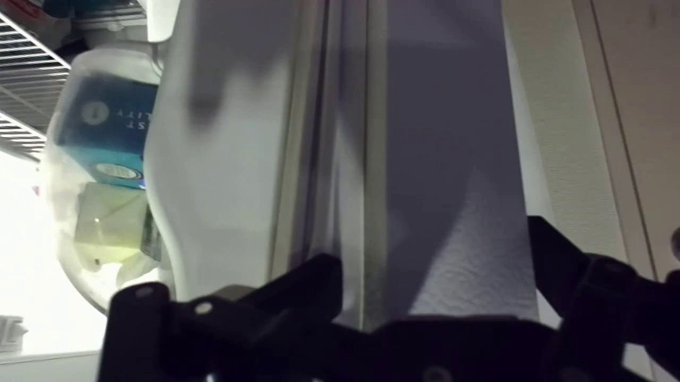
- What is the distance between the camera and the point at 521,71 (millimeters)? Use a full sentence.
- In this image, the depth of the point at 521,71 is roughly 918 mm.
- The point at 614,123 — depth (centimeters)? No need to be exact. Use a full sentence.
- From where the picture was taken, the point at 614,123 is about 85 cm away.
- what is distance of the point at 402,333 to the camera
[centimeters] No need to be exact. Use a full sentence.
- The camera sees the point at 402,333 at a depth of 8 cm.
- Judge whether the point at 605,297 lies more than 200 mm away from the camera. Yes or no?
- no
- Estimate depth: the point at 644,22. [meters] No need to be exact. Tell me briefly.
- The depth of the point at 644,22 is 0.92 m.
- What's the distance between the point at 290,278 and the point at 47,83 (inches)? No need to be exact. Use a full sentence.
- In the real scene, the point at 290,278 and the point at 47,83 are separated by 36 in, point to point.
